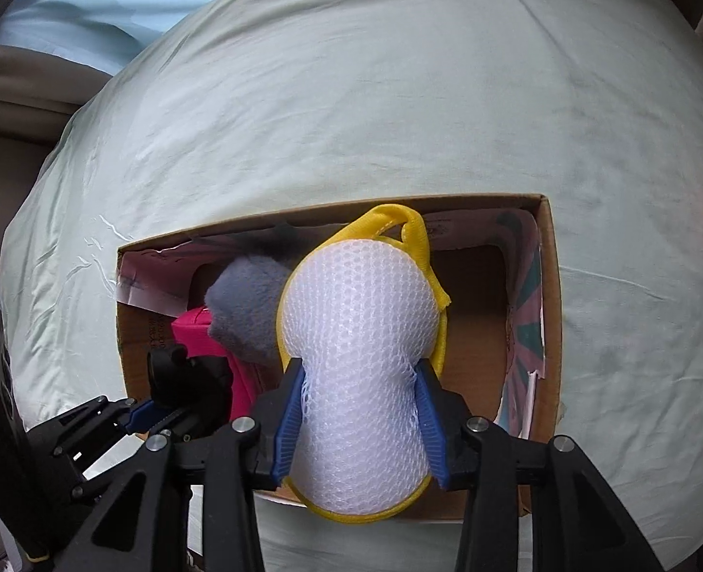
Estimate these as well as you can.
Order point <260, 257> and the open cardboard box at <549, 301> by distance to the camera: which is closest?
The open cardboard box at <549, 301>.
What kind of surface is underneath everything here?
A pale, slightly wrinkled cloth
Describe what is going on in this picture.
A black gripper with blue pads is holding a white mesh item with yellow edging and a yellow loop over an open cardboard box. Inside the box are a fuzzy grey item and a bright pink one. The box rests on a pale, wrinkled cloth.
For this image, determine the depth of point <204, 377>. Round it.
14 cm.
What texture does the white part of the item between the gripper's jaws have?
A mesh, honeycomb-like texture
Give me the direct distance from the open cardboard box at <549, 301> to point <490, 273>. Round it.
9 cm.
